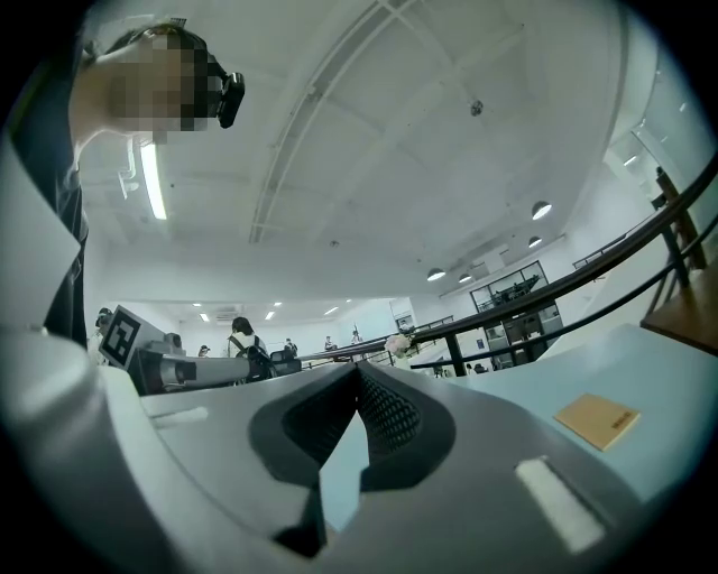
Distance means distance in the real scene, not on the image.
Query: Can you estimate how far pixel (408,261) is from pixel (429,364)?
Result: About 5.42 metres apart.
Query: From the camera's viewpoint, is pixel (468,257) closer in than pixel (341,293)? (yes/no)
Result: No
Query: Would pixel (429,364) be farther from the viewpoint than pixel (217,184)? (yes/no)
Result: No
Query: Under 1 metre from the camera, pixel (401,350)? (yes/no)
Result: Yes
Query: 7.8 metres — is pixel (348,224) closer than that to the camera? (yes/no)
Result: Yes
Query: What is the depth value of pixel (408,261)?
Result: The camera is 6.17 metres from pixel (408,261).
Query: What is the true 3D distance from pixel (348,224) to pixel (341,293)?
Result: Close to 1.84 metres.
